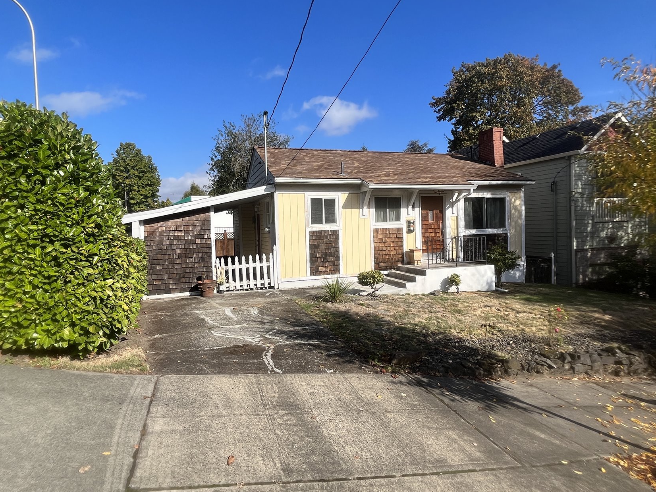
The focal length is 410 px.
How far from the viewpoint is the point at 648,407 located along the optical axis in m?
6.10

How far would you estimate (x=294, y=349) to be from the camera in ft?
21.6

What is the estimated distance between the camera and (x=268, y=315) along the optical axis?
351 inches

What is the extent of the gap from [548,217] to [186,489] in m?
17.2

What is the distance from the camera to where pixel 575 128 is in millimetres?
17124

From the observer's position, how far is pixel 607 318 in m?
10.4

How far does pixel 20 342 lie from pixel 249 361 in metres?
2.87

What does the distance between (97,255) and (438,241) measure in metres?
11.6

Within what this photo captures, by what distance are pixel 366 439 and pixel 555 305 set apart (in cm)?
955

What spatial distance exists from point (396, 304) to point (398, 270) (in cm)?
318

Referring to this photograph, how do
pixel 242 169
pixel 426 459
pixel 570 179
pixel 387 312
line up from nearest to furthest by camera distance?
pixel 426 459, pixel 387 312, pixel 570 179, pixel 242 169

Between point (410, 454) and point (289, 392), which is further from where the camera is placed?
point (289, 392)

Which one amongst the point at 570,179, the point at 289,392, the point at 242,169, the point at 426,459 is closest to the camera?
the point at 426,459

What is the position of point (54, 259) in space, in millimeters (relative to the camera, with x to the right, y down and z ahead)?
(-3404, 163, 4996)

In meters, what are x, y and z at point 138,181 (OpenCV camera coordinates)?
(-26.11, -8.85, 55.45)

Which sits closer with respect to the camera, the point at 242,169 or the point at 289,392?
the point at 289,392

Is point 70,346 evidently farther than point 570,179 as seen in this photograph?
No

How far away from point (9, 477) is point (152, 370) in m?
2.34

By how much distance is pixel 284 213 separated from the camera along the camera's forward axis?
40.9ft

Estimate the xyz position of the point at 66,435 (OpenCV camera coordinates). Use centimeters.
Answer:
(-233, 169, 364)

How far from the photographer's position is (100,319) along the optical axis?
511cm

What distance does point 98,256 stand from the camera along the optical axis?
518 cm

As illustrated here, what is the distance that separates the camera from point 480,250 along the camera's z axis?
1504cm
